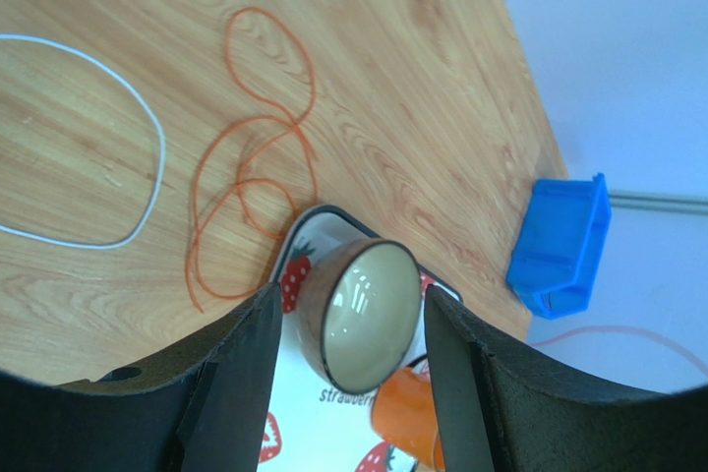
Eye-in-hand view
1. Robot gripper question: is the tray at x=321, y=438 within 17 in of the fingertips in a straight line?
Yes
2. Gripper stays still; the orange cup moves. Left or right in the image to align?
Left
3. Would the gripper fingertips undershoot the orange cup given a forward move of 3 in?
No
